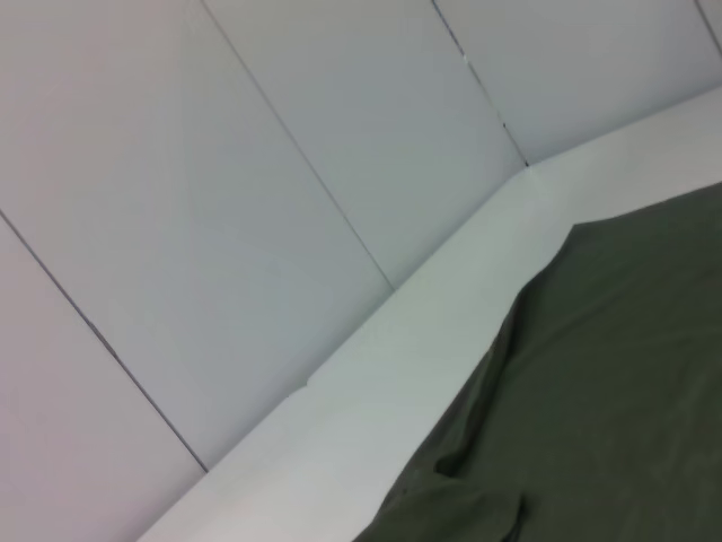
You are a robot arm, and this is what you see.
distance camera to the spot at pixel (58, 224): 81 centimetres
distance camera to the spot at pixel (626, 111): 106 centimetres
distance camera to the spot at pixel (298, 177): 100 centimetres
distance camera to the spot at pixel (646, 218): 69 centimetres
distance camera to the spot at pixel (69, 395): 79 centimetres
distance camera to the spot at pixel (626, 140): 101 centimetres
